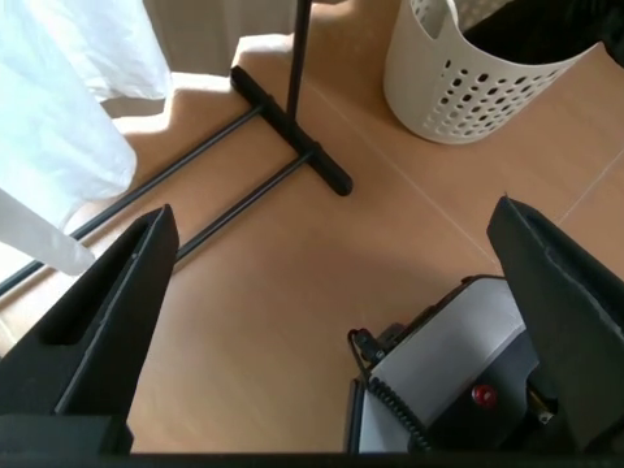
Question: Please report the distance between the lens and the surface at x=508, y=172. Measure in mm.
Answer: The surface at x=508, y=172 sits about 1017 mm away.

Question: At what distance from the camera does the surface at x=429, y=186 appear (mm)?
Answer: The depth is 975 mm.

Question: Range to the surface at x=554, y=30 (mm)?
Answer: I'd estimate 792 mm.

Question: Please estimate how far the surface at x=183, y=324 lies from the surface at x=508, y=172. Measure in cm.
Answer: Around 82 cm, point to point.

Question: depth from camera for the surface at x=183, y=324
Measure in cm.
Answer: Maybe 81 cm.

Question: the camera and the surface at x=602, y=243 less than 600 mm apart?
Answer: No

